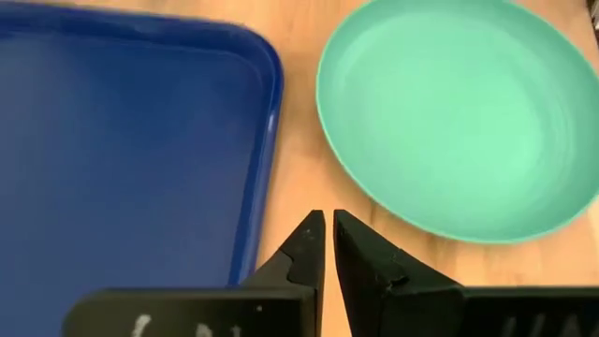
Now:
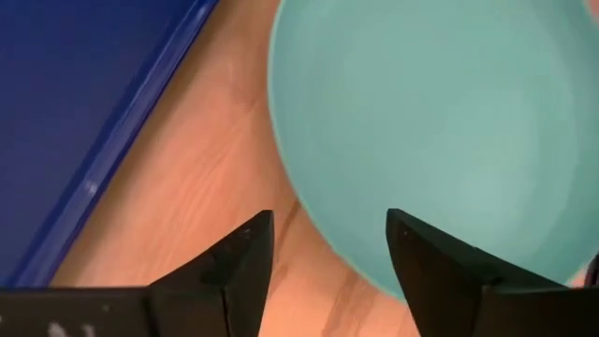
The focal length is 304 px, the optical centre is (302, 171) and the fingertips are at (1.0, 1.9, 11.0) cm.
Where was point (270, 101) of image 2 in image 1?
[330, 144]
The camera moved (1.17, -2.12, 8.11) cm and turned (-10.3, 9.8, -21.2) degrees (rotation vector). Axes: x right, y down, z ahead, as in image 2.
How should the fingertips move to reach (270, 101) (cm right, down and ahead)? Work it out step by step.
In image 1: (330, 144)
Lens distortion: small
Corrected for the turn = (330, 144) rotated by (10.3, -9.8, 21.2) degrees = (297, 92)
Disparity in x = 297 − 270 = 27 px
Pixels from centre = 297 − 302 = -5 px
Depth = (focal length × move right − pixels from centre × move ahead) ÷ disparity = (304 × 1.17 − (-5) × 8.11) ÷ 27 = (355.68 − (-40.55)) ÷ 27 = 396.23 ÷ 27 = 14.7 cm
Right of the camera = (x − centre x) × depth ÷ focal length = (270 − 302) × 14.7 ÷ 304 = -1.5 cm
Down from the camera = (y − centre y) × depth ÷ focal length = (101 − 171) × 14.7 ÷ 304 = -3.4 cm
From the fingertips = (right, down, depth) − fingertips = (-1.5, -3.4, 14.7) − (1.0, 1.9, 11.0) = (-2.5, -5.3, 3.7) cm
Between the fingers? no
